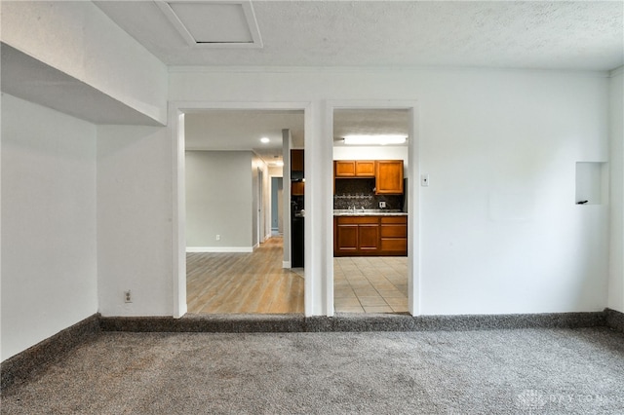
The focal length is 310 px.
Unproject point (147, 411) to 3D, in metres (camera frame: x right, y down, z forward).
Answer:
(-0.96, 1.19, 1.82)

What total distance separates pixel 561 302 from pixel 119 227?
4.35 m

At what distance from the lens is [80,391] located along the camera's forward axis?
79.5 inches

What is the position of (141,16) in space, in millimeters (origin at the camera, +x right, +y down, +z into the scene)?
(-1163, -1310, 2127)

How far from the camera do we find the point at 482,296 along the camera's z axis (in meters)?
3.03

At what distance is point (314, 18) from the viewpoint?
7.07 feet

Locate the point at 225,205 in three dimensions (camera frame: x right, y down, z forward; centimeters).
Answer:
(-207, -6, 748)

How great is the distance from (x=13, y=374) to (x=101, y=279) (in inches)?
38.4

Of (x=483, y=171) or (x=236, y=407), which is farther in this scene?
(x=483, y=171)

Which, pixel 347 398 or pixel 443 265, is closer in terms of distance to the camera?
pixel 347 398

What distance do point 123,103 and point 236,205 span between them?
17.0ft

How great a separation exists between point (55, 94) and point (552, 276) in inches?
175

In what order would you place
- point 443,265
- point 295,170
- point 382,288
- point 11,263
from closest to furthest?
point 11,263 < point 443,265 < point 382,288 < point 295,170

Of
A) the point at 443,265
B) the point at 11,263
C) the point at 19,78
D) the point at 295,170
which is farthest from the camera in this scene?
the point at 295,170

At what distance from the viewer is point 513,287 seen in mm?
3045

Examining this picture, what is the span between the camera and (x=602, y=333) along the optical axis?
288cm

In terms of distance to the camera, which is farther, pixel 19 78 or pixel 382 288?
pixel 382 288

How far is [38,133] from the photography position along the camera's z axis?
7.64 feet

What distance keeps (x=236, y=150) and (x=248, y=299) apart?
15.3 ft

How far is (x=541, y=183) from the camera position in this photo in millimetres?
3049

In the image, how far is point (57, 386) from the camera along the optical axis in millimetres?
2070

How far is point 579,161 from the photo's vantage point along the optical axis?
305cm

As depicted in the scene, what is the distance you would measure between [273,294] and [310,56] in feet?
8.85
